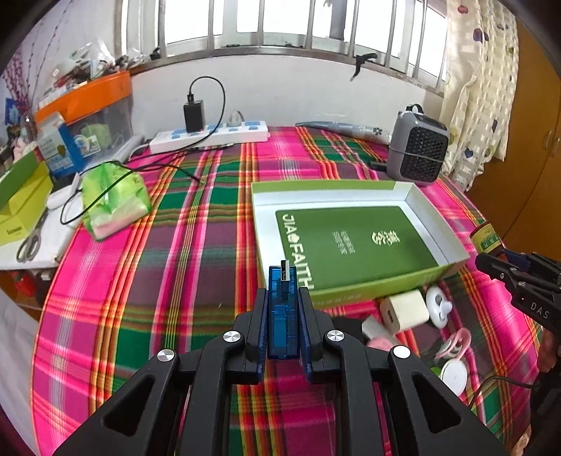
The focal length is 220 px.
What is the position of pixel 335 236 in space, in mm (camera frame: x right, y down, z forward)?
(62, -3, 234)

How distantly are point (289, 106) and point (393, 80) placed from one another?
1.250ft

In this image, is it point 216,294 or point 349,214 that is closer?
point 216,294

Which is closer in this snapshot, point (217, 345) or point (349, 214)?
point (217, 345)

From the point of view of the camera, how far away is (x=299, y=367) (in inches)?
5.60

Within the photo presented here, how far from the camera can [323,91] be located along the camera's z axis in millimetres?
533

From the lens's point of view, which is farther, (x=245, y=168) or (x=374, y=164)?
(x=374, y=164)

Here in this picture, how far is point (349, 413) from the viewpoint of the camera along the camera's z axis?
4.0cm

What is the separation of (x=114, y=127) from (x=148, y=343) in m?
0.542

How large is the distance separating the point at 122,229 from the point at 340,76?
0.672m

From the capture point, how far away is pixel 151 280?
0.184 m

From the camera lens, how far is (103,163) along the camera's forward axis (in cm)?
24.1

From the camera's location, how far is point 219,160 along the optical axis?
0.346 metres

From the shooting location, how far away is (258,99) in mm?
528

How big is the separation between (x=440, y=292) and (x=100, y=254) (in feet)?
1.248

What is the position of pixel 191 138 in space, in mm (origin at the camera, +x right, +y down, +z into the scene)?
(-174, -200, 372)

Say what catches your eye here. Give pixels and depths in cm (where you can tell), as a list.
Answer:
- green box [354,291]: 15.7 cm
- blue USB adapter [282,312]: 10.3 cm
- power strip [210,135]: 37.9 cm
- green pouch [112,200]: 20.2 cm
- white disc [454,377]

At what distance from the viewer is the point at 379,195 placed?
27.9cm
